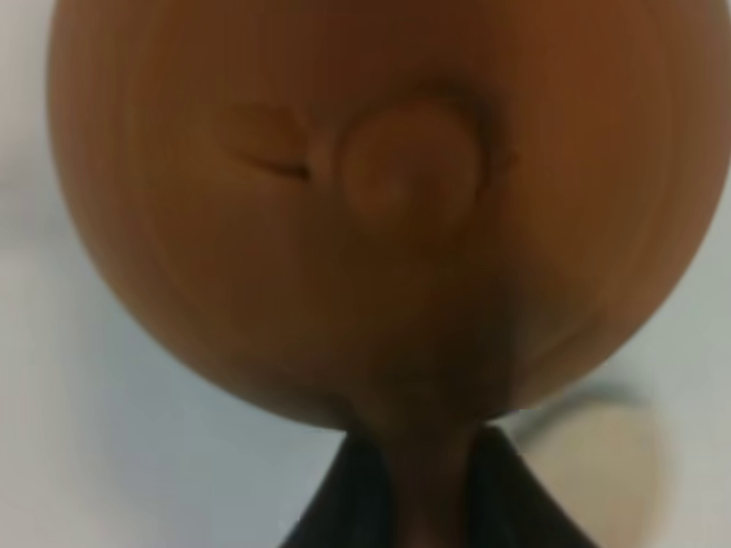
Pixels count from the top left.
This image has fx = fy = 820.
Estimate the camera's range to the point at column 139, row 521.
26.8 cm
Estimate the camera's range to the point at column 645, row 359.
37.2 cm
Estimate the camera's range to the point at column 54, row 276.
23.5 cm
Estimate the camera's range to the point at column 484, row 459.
10.3 cm
